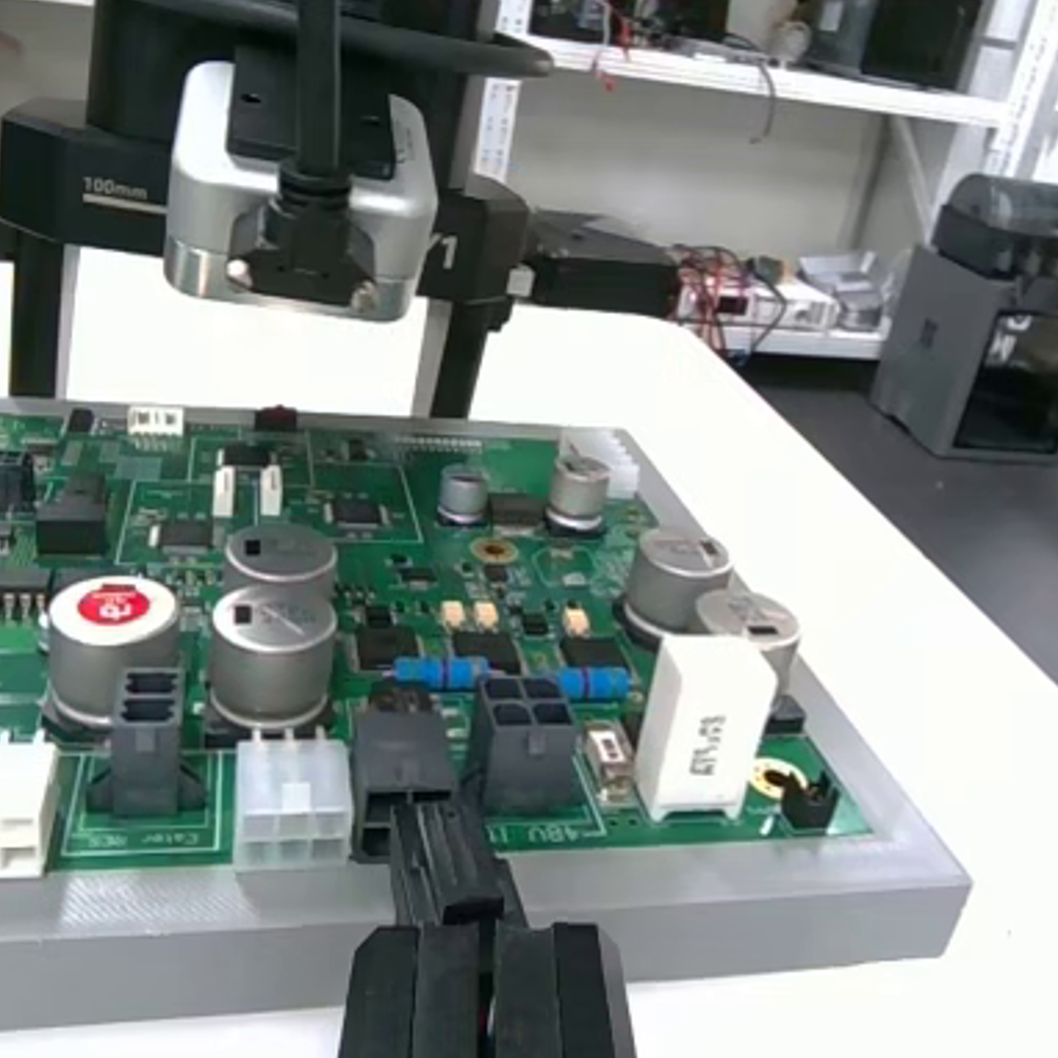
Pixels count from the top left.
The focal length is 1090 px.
Measured from the camera, the board is 231 mm away.
The width across the white connector works out to 14 mm.
Relative to the camera, the white connector sits at a depth of 137 mm.
distance from the board near (x=552, y=541) to the white connector near (x=289, y=804) is roughly 105 mm
